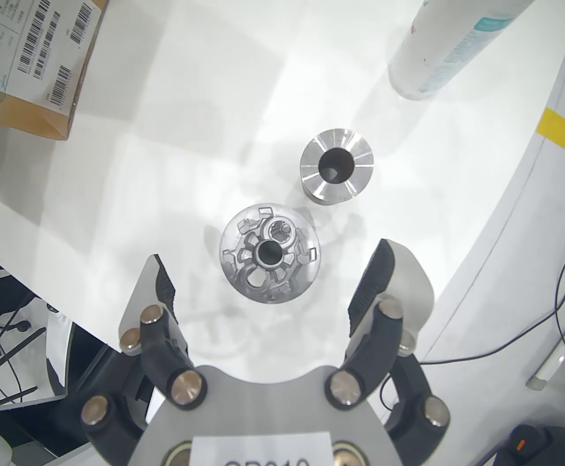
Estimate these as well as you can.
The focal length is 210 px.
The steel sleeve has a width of 4 cm.
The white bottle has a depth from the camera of 9 cm.
